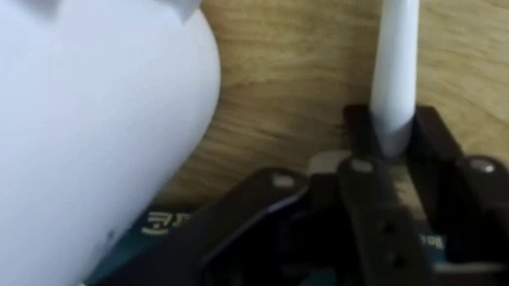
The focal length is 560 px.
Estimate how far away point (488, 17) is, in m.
0.162
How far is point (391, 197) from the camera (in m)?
0.114
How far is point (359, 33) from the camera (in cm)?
16.5
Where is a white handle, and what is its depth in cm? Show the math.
Location: (396, 60)
Endpoints: (378, 49), (416, 54)
Apparent span = sqrt((416 - 378)^2 + (54 - 49)^2) = 38 px
True span: about 1.1 cm
Depth = focal length * true span / apparent span = 560 * 1.1 / 38 = 16.2 cm
